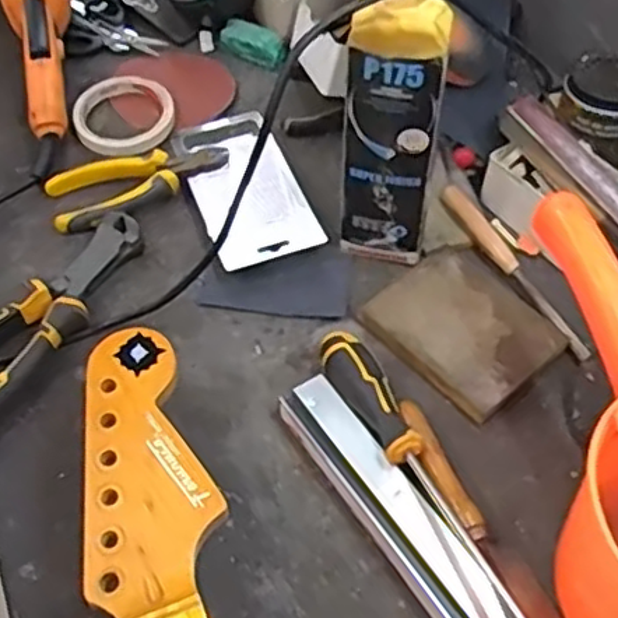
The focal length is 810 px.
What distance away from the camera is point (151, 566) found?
43.6 cm

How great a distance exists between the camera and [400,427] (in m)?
0.533

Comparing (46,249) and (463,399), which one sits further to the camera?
(46,249)

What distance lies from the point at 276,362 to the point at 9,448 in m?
0.196

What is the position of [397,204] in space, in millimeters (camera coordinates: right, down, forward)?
(65, -78, 610)

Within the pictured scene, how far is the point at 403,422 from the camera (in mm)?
536

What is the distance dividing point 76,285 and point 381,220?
0.239 m

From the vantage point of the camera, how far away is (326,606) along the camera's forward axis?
1.625ft

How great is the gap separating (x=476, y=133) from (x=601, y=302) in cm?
30.0

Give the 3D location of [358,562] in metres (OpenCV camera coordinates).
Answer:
(0.030, 0.158, 0.512)

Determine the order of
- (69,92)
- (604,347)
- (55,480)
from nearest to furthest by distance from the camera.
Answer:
(604,347)
(55,480)
(69,92)

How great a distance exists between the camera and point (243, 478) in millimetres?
540

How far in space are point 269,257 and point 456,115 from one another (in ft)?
0.738

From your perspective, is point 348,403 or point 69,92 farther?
point 69,92

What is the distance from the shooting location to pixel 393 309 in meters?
0.610

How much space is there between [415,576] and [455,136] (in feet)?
1.281

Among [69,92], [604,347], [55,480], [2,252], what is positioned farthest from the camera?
[69,92]

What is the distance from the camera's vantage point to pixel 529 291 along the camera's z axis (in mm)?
642

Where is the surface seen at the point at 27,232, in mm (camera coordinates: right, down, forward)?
(-233, -63, 652)

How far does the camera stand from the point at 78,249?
2.111ft

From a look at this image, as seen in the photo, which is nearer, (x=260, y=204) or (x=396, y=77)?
(x=396, y=77)

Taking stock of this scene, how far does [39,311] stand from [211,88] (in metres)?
0.299

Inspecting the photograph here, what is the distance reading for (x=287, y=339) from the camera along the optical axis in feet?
1.999
